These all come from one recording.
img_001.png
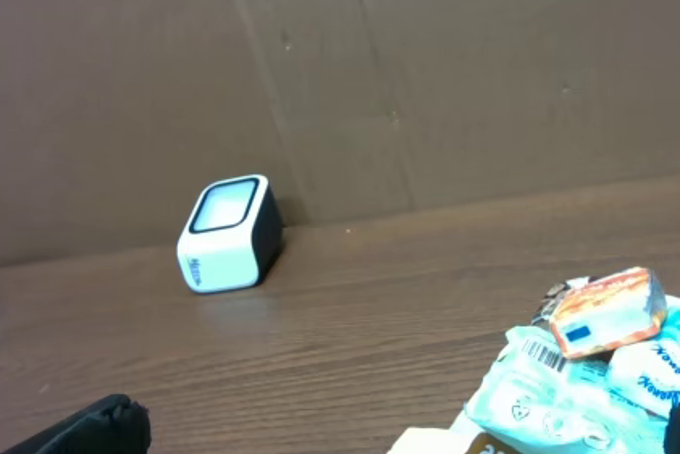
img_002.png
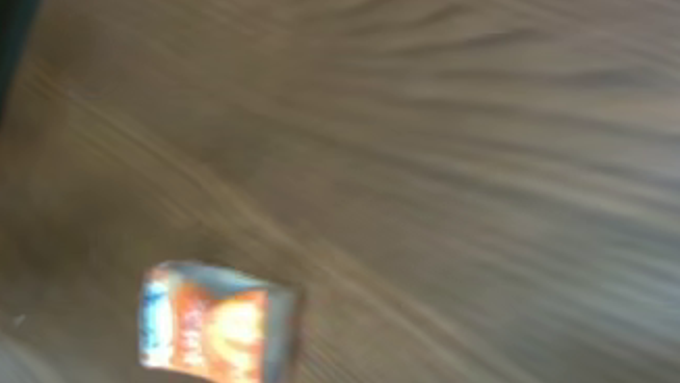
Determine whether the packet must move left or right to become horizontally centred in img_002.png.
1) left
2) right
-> 2) right
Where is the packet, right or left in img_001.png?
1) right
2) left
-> 1) right
